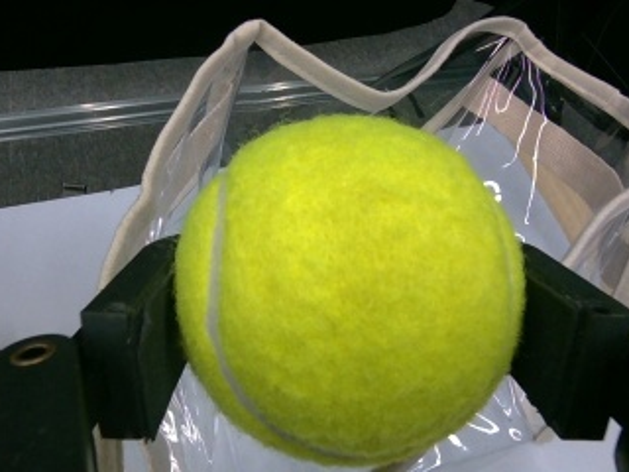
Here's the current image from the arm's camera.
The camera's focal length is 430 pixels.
Can you tell how far the fuzzy yellow tennis ball at (350, 290) is from the camera? (in cm) About 6.2cm.
does pixel (580, 215) sit further than 20cm away from the lens yes
Between pixel (128, 284) and pixel (571, 58), which is nearer the lens? Pretty sure it's pixel (128, 284).
Camera-to-pixel (152, 75) range? (in cm) It's 126.3cm away.
Find the distance between the fuzzy yellow tennis ball at (350, 290) and pixel (128, 284). (in cm) That's roughly 4.0cm.
What's the z-distance of pixel (272, 358) from the camera? (in cm) Somewhere near 6.3cm.
What depth does the camera see pixel (20, 85) at? (in cm) I'd say 118.7cm.
distance pixel (128, 168) and pixel (571, 58)
(in cm) 138.9cm
